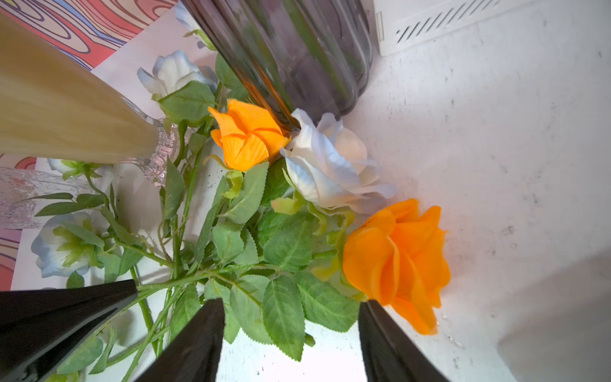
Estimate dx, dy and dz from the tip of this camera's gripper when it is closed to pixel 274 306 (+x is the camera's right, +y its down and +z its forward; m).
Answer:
(-0.015, 0.025, 0.054)

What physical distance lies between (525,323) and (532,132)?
0.339ft

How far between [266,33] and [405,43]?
117 mm

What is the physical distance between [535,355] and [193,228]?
0.278 metres

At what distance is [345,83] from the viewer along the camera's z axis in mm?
154

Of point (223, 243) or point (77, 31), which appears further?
point (77, 31)

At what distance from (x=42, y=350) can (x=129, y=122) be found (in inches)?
7.09

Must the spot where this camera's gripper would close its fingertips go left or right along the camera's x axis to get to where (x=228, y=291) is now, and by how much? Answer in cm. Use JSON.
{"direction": "left", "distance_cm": 6.0}

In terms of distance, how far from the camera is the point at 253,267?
180 millimetres

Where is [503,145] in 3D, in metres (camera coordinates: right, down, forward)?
(0.132, -0.026, 0.135)

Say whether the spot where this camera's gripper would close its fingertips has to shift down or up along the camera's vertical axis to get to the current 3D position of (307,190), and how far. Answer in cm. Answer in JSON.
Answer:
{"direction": "up", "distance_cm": 5.1}

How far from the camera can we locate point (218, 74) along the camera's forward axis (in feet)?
0.785

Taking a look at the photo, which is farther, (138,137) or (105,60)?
(105,60)

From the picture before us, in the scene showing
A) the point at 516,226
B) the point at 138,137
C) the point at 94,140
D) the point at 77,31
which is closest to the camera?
the point at 516,226

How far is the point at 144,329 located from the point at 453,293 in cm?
32.4

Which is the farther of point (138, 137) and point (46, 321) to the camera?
point (138, 137)

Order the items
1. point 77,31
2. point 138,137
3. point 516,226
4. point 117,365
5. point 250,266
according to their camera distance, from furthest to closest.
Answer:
point 77,31
point 117,365
point 138,137
point 250,266
point 516,226

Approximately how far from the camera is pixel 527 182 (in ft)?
0.418

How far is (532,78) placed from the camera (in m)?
0.134

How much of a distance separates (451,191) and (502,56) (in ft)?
0.298

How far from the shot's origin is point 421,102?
0.161 metres

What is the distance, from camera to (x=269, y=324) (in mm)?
146

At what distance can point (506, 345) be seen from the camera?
0.394ft

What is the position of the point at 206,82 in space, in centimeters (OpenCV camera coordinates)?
(-9.3, -10.5, 22.3)

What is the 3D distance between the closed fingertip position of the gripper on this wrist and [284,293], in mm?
56

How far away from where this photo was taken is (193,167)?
24.2 cm

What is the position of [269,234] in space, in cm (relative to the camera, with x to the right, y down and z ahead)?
(-2.2, 3.4, 17.9)
